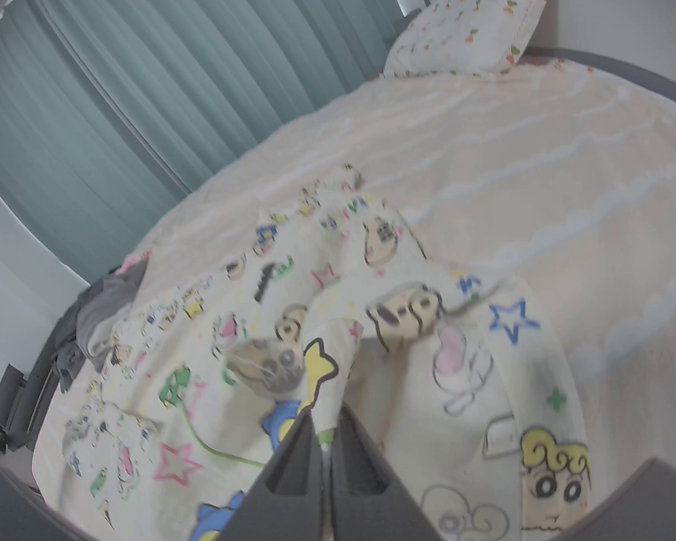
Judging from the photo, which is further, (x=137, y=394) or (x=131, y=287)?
(x=131, y=287)

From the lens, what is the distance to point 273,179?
430 mm

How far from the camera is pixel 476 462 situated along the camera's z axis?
0.069 meters

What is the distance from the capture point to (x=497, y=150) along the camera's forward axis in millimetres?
195

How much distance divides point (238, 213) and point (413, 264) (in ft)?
1.207

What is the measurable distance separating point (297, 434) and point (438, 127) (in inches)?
14.21

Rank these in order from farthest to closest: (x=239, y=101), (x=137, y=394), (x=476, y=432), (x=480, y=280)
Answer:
(x=239, y=101), (x=137, y=394), (x=480, y=280), (x=476, y=432)

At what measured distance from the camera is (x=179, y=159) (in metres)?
1.237

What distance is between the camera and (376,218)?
19.6 centimetres

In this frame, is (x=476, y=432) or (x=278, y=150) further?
(x=278, y=150)

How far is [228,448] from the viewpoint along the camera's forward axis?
109 millimetres

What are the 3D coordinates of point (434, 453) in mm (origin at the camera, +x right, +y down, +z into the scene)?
(41, 74, 78)

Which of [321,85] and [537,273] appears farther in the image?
[321,85]

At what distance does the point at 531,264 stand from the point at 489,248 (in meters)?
0.029

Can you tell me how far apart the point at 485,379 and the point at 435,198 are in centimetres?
15.1

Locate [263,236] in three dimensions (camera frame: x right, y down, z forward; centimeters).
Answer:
(-8.7, -4.0, 26.6)

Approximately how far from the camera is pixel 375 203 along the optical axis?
0.207 metres

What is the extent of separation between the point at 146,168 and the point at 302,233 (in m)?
1.709

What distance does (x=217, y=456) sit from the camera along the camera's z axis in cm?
10.7

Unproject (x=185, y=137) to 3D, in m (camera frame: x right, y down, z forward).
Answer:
(-0.915, -0.826, 1.164)

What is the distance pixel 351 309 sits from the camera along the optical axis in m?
0.134

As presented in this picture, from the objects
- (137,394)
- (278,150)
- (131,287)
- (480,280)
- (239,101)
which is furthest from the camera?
(239,101)

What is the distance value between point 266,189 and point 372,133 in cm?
21.0
